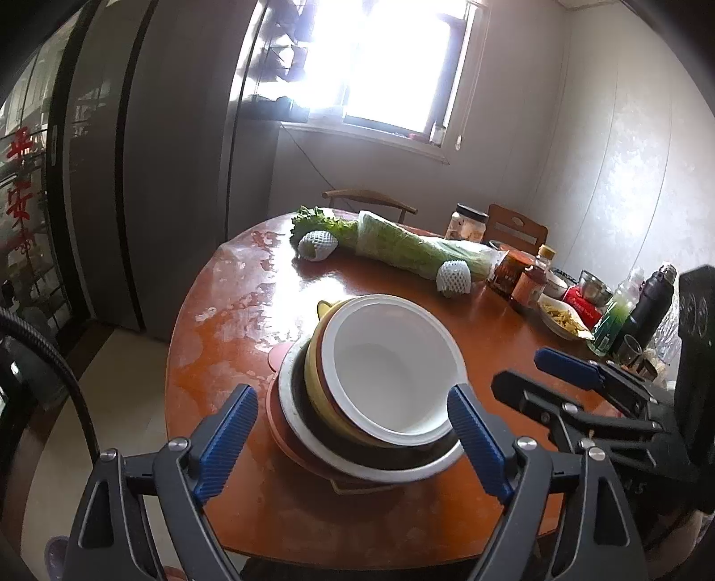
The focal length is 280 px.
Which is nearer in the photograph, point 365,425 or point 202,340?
point 365,425

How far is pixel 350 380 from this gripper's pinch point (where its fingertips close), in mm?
67

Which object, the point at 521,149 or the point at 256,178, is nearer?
the point at 256,178

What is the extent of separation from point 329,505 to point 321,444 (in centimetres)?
7.3

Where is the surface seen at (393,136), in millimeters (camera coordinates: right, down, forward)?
(201, -916, 1204)

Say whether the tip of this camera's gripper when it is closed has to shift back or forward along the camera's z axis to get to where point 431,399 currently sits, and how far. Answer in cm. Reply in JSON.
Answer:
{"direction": "forward", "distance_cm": 6.5}

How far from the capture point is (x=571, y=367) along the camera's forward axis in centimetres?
14.9

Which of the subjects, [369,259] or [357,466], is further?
[369,259]

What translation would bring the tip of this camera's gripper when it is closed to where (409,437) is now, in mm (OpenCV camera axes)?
(32, 38, 16)

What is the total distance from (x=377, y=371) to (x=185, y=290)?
3.336 feet

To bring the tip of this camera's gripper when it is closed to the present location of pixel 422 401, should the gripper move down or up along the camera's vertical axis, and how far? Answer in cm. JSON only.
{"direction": "down", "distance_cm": 3.3}

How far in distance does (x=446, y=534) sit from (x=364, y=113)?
1.63 meters

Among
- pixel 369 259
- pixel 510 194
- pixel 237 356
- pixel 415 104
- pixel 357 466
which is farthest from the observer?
pixel 510 194

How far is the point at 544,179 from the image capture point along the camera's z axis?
1222 millimetres

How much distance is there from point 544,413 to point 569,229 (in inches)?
58.59

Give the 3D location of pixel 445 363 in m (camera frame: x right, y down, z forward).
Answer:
(0.070, 0.038, 0.200)

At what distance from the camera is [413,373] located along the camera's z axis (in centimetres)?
22.0

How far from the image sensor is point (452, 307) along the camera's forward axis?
45.5 centimetres

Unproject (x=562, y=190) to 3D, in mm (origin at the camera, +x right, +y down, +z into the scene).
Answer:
(1153, -683, 1085)

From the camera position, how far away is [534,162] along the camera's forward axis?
121.9 centimetres

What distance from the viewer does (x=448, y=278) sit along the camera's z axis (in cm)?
45.0

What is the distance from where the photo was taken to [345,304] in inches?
7.32

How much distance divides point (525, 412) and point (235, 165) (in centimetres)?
102.4

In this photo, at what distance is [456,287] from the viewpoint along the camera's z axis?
1.477ft

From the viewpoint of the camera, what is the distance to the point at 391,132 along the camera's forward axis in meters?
1.24

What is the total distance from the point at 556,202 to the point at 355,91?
4.157ft

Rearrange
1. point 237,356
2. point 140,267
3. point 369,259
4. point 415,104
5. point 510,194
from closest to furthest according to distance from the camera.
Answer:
point 237,356 < point 369,259 < point 140,267 < point 415,104 < point 510,194
